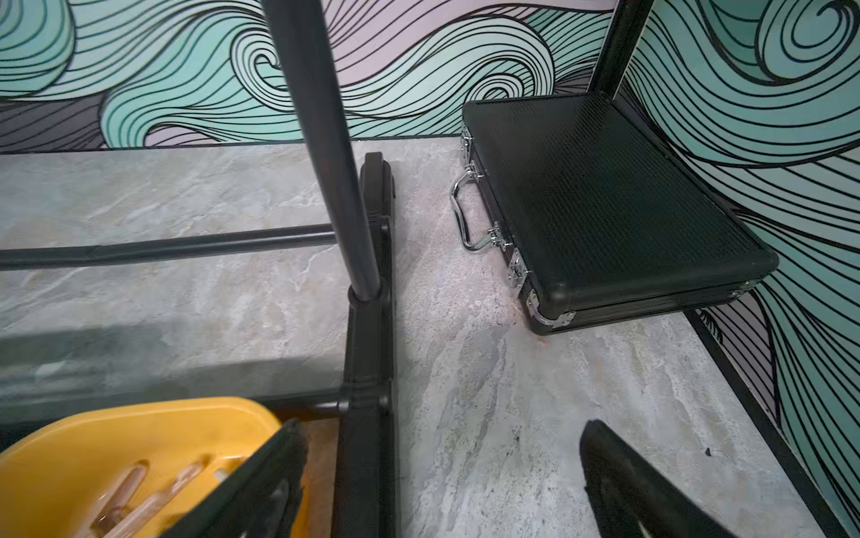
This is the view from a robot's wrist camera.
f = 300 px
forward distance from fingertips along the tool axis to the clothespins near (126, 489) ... 1.9 in
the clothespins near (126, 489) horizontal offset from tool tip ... left 7.8 in
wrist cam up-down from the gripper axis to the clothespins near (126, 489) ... down 4.5 in
